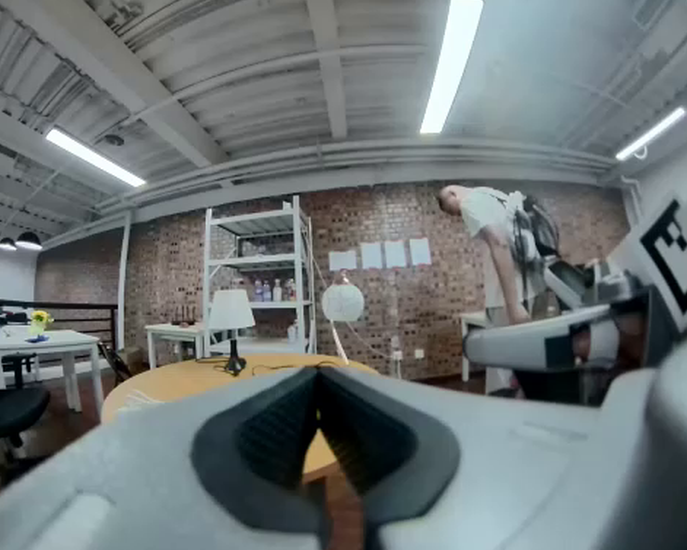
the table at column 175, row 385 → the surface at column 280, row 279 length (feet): 5.6
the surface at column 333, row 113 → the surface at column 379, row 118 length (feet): 2.2
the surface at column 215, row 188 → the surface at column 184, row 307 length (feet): 5.2
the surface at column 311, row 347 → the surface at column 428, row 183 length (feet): 7.2
